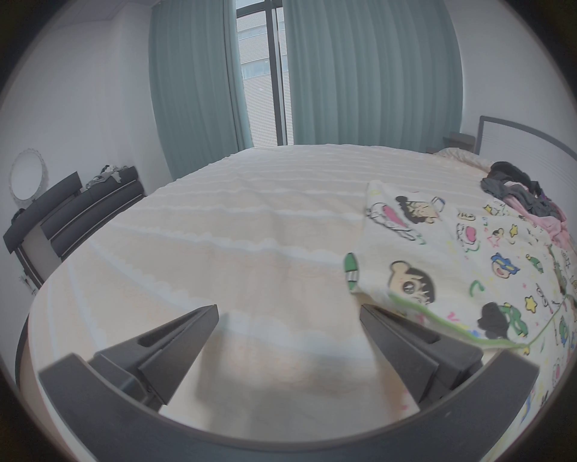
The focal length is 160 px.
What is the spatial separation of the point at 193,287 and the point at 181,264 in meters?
0.039

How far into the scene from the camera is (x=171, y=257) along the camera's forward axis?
152mm

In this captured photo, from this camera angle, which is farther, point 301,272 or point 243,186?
point 243,186

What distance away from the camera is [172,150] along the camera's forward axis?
152.2cm

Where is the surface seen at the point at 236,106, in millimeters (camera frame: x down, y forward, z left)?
(-1172, 1183, 484)

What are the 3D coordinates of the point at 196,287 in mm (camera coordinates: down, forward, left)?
(49, 118, 79)

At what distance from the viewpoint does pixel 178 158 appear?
5.185ft

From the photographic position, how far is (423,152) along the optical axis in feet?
3.587

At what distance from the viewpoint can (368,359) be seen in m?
0.065

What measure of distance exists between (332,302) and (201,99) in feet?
6.467

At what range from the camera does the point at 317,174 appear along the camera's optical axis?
1.169ft

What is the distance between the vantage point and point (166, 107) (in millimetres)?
1206

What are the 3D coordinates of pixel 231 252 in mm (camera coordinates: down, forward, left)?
(22, 153, 57)

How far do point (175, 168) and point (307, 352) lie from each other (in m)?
2.321

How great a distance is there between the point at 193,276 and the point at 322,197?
20.8 centimetres

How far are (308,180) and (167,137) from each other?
2131 millimetres

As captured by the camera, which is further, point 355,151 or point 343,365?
point 355,151

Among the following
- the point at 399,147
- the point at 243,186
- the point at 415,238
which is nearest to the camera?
the point at 415,238

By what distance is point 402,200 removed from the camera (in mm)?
158

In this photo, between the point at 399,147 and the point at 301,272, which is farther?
the point at 399,147

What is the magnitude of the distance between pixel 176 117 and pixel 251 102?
2.995ft

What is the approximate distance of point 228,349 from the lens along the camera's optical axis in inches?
3.06

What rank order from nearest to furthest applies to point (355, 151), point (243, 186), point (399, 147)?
point (243, 186) → point (355, 151) → point (399, 147)
